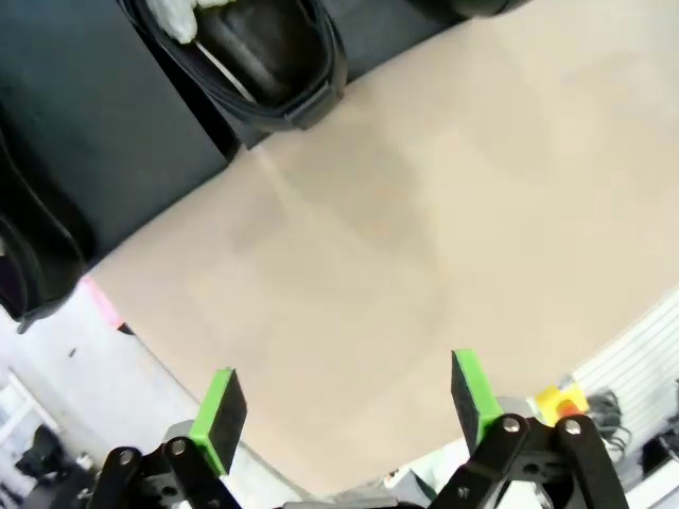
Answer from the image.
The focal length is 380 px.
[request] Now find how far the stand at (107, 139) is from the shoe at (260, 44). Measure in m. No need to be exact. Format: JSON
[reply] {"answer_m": 0.14}
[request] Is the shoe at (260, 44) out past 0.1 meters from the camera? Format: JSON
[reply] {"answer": true}
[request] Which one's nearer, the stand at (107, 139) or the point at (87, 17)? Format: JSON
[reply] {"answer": "point at (87, 17)"}
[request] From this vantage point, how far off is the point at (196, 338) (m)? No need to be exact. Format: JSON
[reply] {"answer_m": 0.37}
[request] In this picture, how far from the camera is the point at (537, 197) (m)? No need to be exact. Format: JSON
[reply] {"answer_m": 0.32}
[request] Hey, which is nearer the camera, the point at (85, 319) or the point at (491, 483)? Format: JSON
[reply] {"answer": "point at (491, 483)"}
